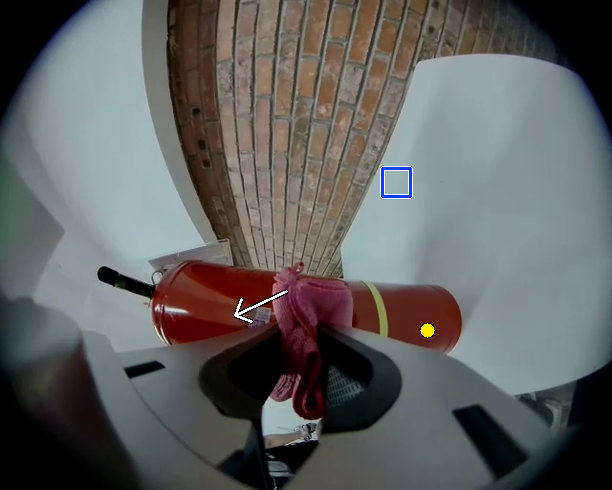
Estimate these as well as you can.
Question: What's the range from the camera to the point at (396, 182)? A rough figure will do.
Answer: 33 cm

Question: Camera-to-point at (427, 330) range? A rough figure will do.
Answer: 12 cm

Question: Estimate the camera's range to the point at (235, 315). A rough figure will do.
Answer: 12 cm

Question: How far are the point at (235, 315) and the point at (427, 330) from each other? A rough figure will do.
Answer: 20 cm

